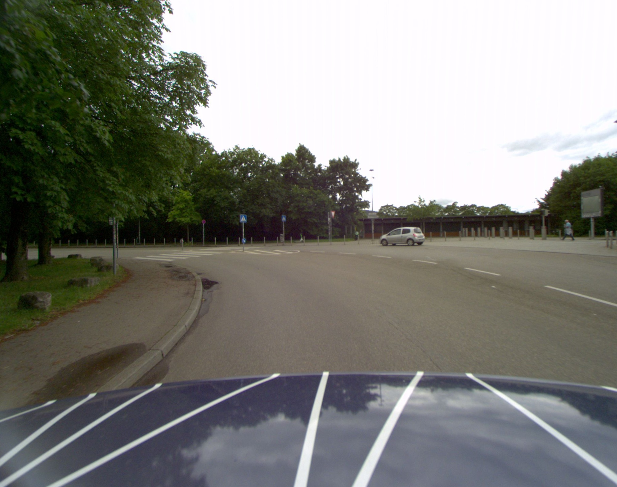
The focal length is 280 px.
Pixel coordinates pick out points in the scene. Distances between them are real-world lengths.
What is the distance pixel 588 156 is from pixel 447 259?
4004 cm

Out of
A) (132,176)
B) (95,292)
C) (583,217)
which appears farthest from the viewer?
(583,217)

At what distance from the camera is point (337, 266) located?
12.2 meters

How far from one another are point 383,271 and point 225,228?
1625 inches

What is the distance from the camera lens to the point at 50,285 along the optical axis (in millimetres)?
8688

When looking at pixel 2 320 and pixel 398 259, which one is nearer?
pixel 2 320

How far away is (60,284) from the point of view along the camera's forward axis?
887 centimetres

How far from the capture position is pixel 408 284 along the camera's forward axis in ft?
25.0

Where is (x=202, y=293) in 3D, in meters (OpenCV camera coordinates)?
(-3.10, 1.46, 8.57)

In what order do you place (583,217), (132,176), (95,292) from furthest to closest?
(583,217) → (132,176) → (95,292)

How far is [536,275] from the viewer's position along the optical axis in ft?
25.7

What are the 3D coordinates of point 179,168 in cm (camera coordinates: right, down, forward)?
(-468, -279, 1051)

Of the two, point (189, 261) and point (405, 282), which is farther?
point (189, 261)

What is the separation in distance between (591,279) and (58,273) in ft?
61.4

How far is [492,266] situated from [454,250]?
6.41m

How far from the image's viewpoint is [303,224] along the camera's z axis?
38664 mm

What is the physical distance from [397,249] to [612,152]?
39.5 metres

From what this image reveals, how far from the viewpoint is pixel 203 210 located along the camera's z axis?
36.6 meters

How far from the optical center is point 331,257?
1569 centimetres

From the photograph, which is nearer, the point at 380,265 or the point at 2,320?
the point at 2,320

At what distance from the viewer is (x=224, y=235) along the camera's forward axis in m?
46.1

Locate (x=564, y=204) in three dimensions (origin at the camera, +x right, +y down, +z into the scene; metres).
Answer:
(35.26, -5.33, 35.88)

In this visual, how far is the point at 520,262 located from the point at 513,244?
1043cm
